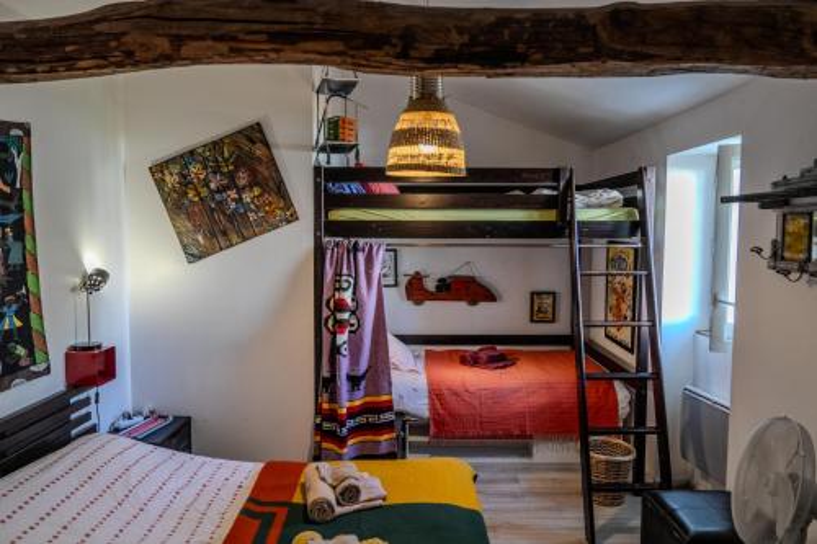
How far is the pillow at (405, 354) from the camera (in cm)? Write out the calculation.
Endpoints: (391, 333), (396, 371)
Physical size ~ 27.5 cm
Apparent size = sqrt((396 - 391)**2 + (371 - 333)**2) = 38 px
Focal length ~ 580 px
Distance = focal length * physical size / apparent size = 580 * 27.5 / 38 = 419.7 cm
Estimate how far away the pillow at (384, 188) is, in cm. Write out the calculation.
Endpoints: (365, 188), (398, 188)
Physical size ~ 18.4 cm
Apparent size = 398 - 365 = 33 px
Distance = focal length * physical size / apparent size = 580 * 18.4 / 33 = 323.4 cm
